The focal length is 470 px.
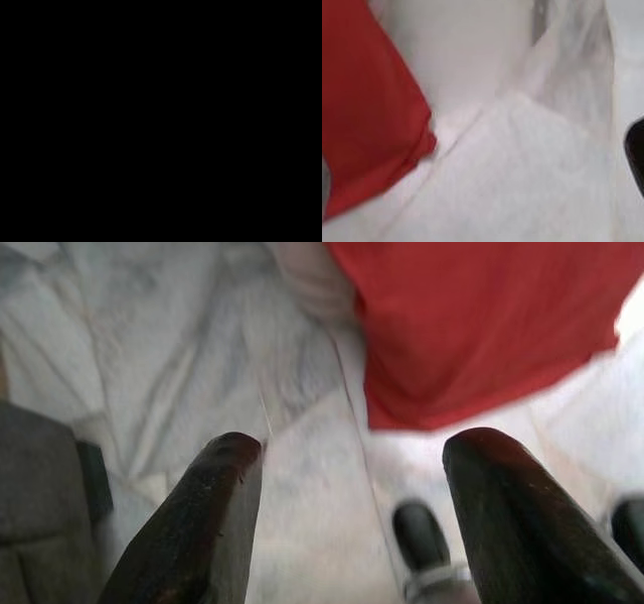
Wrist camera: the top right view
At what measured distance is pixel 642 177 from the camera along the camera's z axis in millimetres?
101

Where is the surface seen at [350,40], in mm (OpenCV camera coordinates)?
(-127, -77, 438)

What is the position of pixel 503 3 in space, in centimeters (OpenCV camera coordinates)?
(2.9, -17.7, 73.2)

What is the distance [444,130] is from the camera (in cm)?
66.6

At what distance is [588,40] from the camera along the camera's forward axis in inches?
27.90

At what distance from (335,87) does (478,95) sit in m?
0.267

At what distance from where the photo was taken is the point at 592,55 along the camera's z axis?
2.303ft

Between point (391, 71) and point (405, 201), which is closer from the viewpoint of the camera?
point (391, 71)

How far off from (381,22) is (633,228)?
43.2 cm

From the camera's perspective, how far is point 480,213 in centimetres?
64.0

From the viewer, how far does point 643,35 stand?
27.97 inches

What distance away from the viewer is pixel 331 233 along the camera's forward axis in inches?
24.78

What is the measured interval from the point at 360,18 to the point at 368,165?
21.0 centimetres

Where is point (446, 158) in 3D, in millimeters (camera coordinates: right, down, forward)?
(-53, 54, 656)

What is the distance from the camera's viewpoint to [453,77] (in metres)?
0.689

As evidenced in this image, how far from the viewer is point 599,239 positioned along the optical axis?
0.635m

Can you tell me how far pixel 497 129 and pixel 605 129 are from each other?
0.148 metres

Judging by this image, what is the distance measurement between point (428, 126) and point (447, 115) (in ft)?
0.106

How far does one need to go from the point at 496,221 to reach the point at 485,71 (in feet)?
0.705

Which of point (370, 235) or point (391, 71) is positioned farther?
point (370, 235)
